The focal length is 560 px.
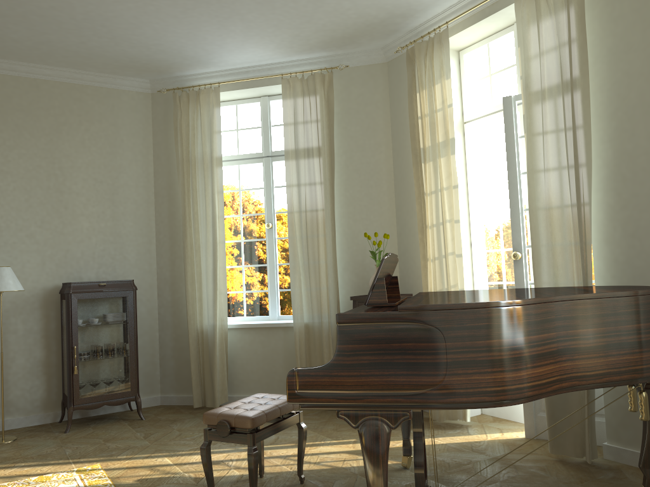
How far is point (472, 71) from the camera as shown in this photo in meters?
5.23

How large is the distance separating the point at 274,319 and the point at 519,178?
307 centimetres

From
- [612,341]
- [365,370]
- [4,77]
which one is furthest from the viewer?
[4,77]

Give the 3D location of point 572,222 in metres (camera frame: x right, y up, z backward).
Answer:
(1.71, 0.14, -3.89)

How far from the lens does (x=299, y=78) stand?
19.2ft

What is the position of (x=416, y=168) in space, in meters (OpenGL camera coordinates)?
(0.83, 0.69, -5.16)

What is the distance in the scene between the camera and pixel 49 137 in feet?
19.0

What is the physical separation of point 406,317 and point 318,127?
142 inches

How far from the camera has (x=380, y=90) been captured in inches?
228

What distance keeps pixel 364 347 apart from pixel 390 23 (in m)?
3.64

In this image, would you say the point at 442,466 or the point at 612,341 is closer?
the point at 612,341

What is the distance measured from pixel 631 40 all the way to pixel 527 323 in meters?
2.30

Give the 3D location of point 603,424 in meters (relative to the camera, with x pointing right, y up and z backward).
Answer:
(2.02, -1.31, -4.08)

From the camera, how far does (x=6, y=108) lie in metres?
5.61

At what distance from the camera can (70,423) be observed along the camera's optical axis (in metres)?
5.21

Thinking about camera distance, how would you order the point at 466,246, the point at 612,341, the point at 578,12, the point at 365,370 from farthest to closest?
the point at 466,246 → the point at 578,12 → the point at 612,341 → the point at 365,370

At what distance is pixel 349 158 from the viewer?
5.83 meters

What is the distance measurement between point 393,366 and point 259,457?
1.74 m

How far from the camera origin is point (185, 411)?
5.82 metres

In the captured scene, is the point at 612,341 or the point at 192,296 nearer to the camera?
the point at 612,341

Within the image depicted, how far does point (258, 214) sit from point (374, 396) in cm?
413

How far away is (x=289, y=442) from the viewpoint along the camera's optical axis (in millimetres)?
4531
